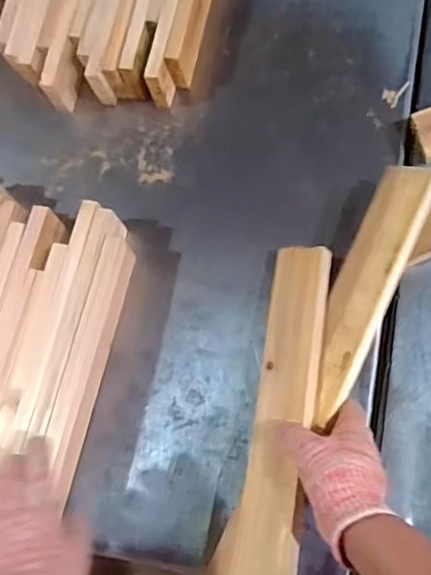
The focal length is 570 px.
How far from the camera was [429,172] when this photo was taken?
588 millimetres

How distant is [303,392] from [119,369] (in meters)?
0.23

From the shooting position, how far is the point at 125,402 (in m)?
0.65

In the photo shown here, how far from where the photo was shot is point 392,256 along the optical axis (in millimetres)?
574

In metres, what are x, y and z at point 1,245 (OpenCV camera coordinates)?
(-0.239, -0.046, 0.670)

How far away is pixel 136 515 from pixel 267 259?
1.054 feet

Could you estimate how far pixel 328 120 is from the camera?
2.376ft

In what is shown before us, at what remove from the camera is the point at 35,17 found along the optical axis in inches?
30.36

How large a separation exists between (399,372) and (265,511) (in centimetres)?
21.1

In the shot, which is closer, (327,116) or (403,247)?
(403,247)

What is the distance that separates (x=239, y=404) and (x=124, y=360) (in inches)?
5.82

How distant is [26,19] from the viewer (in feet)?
2.53

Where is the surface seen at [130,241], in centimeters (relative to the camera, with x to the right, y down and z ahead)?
(-10.1, -5.4, 70.6)

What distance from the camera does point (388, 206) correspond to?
602 millimetres

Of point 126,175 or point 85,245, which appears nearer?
point 85,245

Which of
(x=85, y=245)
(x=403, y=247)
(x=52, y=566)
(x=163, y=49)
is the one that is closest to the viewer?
(x=52, y=566)

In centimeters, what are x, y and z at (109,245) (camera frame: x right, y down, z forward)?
(-11.6, -4.6, 65.2)

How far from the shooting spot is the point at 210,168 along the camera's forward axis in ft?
2.40

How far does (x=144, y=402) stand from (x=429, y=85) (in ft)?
1.70

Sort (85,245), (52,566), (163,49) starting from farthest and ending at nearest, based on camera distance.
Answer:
(163,49), (85,245), (52,566)

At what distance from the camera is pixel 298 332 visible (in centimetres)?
58.0

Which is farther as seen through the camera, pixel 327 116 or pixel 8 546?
pixel 327 116

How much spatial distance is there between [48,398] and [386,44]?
60.1 centimetres
